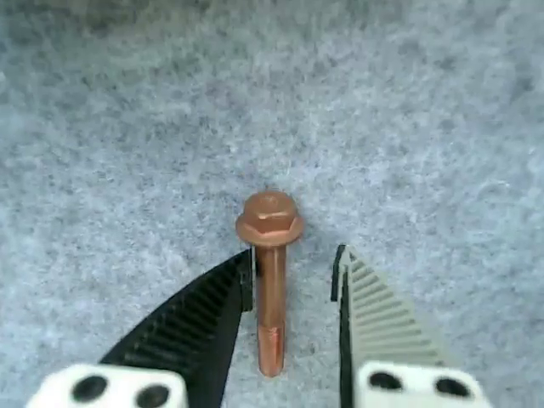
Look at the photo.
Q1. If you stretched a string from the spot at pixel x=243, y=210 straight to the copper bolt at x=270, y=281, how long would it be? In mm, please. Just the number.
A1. 24

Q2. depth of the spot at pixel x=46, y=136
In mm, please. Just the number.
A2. 109

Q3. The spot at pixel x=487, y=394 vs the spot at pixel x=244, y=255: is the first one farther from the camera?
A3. Yes

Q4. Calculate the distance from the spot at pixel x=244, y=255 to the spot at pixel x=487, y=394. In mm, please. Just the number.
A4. 121

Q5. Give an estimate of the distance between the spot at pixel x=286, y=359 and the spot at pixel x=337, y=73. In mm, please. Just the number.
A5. 107

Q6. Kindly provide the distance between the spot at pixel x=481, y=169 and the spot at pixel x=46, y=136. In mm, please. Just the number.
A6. 124

